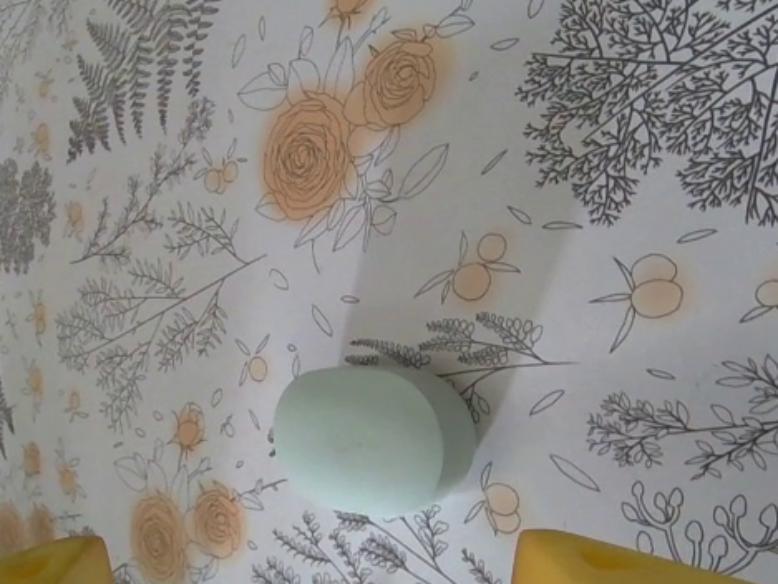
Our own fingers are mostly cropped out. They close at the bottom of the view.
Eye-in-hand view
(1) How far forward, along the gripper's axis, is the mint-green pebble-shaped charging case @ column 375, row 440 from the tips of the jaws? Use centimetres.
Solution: about 7.3 centimetres
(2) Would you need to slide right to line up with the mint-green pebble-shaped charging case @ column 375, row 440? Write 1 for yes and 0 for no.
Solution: 1
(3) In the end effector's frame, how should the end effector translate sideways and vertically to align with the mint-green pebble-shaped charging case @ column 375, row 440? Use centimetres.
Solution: right by 1.8 centimetres, down by 3.0 centimetres
